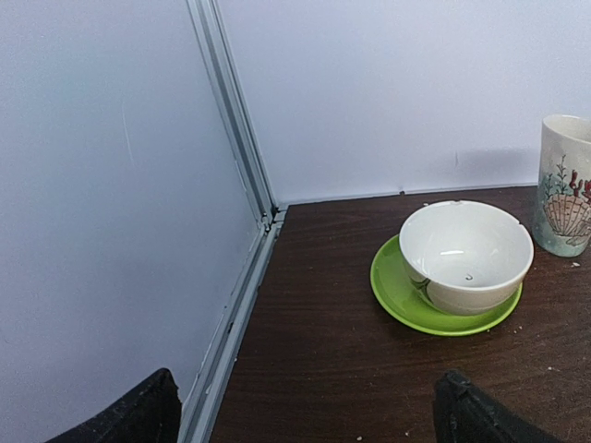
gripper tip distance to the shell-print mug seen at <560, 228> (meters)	0.316
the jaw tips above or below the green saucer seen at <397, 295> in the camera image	below
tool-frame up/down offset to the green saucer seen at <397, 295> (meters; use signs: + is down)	0.080
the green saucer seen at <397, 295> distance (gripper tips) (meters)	0.199
